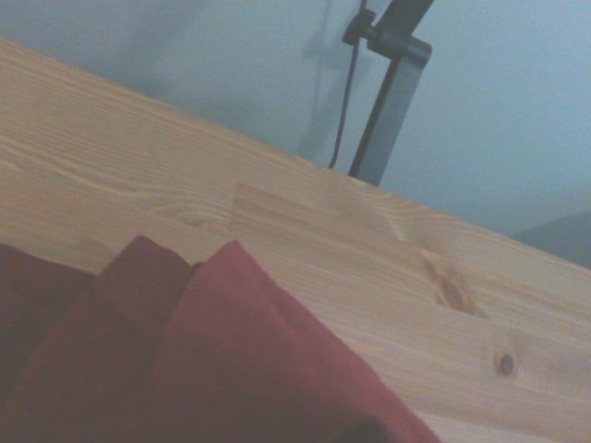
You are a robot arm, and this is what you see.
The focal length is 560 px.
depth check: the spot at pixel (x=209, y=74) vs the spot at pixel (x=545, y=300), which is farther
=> the spot at pixel (x=209, y=74)
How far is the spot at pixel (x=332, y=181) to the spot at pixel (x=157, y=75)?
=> 37.5 cm
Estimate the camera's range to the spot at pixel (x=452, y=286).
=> 39.6 cm
